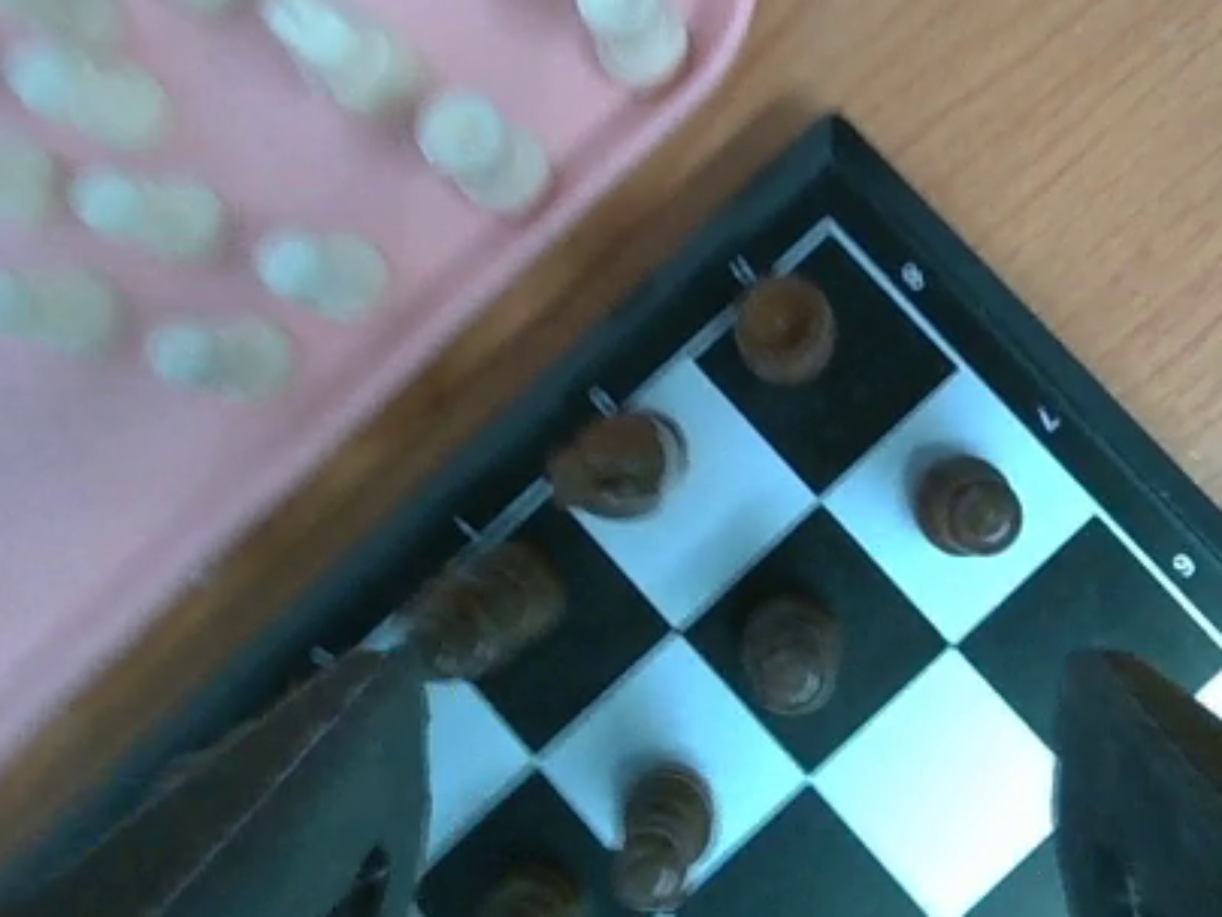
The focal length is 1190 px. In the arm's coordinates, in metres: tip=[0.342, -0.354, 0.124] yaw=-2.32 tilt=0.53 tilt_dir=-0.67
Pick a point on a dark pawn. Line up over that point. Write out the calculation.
Dark pawn: at (669, 803)
Spot straight below the gripper: (775, 566)
Offset right in the image ≈ -0.017 m
Offset up in the image ≈ -0.036 m
Image right, in the arm's axes = (cos(yaw), sin(yaw)) = (cos(-2.32), sin(-2.32)) = (-0.681, -0.732)
Image up, in the arm's axes = (-sin(yaw), cos(yaw)) = (0.732, -0.681)
Move = offset right * image right + offset up * image up = -0.017 * (-0.681, -0.732) + (-0.036) * (0.732, -0.681) = (-0.015, 0.037) m
Target = tip + move = (0.342, -0.354) + (-0.015, 0.037) = (0.327, -0.317) m
Distance to move = sqrt((-0.015)^2 + 0.037^2) = 0.040 m
Already lined up (within 0.02 m)? 0.040 >= 0.02, so no
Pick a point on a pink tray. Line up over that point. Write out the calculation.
Pink tray: at (4, 503)
Spot straight below the gripper: (775, 566)
Offset right in the image ≈ -0.143 m
Offset up in the image ≈ 0.008 m
Image right, in the arm's axes = (cos(yaw), sin(yaw)) = (cos(-2.32), sin(-2.32)) = (-0.681, -0.732)
Image up, in the arm's axes = (-sin(yaw), cos(yaw)) = (0.732, -0.681)
Move = offset right * image right + offset up * image up = -0.143 * (-0.681, -0.732) + 0.008 * (0.732, -0.681) = (0.103, 0.099) m
Target = tip + move = (0.342, -0.354) + (0.103, 0.099) = (0.445, -0.255) m
Distance to move = sqrt(0.103^2 + 0.099^2) = 0.143 m
Already lined up (within 0.02 m)? 0.143 >= 0.02, so no
